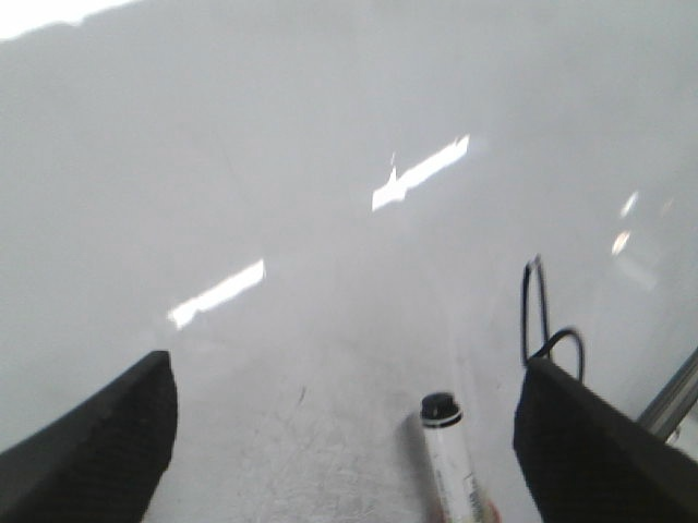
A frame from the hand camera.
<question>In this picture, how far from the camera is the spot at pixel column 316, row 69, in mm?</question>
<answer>approx. 222 millimetres</answer>
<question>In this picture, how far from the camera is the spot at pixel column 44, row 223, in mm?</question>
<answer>approx. 169 millimetres</answer>
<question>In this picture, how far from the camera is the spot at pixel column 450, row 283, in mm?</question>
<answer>approx. 247 millimetres</answer>
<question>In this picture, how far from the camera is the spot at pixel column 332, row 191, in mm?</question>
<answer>approx. 221 millimetres</answer>
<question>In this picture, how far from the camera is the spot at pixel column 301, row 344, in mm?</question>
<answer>approx. 208 millimetres</answer>
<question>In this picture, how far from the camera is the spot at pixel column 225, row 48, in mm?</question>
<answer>approx. 202 millimetres</answer>
